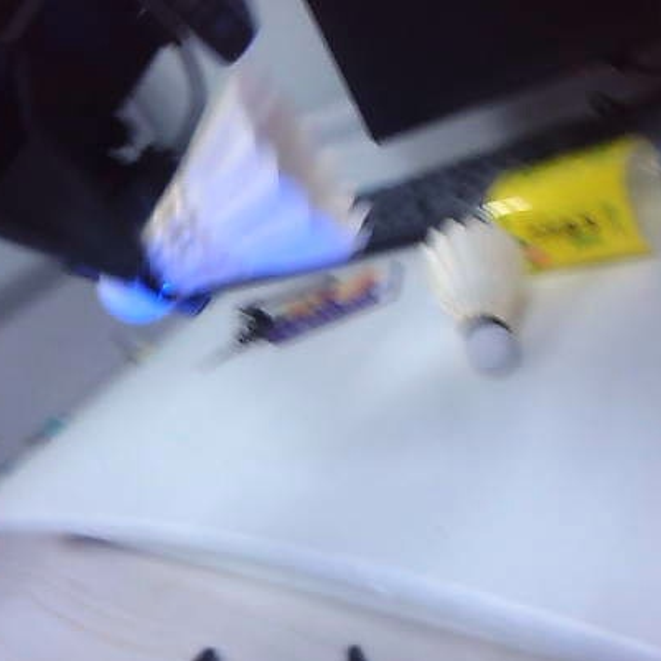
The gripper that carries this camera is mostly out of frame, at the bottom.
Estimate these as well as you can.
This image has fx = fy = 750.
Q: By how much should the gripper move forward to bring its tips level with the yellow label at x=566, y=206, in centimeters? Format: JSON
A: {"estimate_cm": 34.9}
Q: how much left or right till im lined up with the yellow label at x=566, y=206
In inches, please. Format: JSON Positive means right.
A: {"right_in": 4.7}
